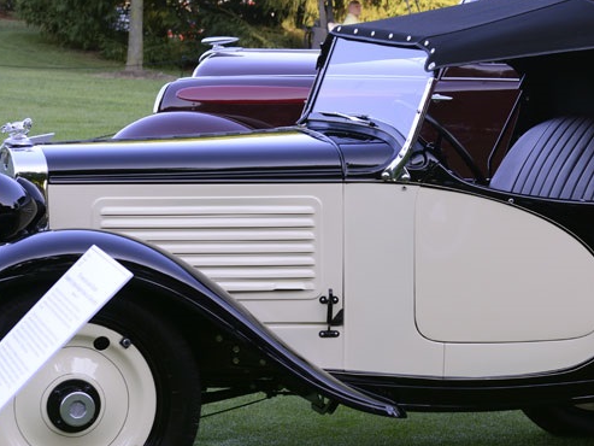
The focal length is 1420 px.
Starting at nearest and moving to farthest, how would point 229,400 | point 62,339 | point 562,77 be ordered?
1. point 62,339
2. point 562,77
3. point 229,400

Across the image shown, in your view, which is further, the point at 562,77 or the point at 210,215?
the point at 562,77

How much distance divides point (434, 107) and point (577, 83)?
209 centimetres

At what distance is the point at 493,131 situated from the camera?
7.76 m

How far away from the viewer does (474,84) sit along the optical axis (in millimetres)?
7823

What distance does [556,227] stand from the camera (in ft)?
15.7

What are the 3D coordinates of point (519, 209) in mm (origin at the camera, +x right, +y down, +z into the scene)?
(754, -47, 4761)

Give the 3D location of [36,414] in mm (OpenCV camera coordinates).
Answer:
(-810, 596, 4510)

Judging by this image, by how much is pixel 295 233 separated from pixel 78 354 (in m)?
0.81

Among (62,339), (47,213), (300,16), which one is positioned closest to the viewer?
(62,339)

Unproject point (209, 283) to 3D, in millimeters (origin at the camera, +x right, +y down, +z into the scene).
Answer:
(-278, 193, 4543)

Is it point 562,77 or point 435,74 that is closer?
point 435,74

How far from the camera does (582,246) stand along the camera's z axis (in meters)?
4.81

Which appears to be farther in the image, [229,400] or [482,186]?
[229,400]

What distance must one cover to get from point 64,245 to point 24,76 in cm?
3110

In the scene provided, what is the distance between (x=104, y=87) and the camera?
3342 centimetres

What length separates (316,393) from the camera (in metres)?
4.67

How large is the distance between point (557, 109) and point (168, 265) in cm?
201

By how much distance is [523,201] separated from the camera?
4.77 meters

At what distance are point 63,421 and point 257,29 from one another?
3729 cm

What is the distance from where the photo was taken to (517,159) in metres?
5.60

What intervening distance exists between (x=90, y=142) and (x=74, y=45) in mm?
39160

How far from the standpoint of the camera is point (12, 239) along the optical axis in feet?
15.2
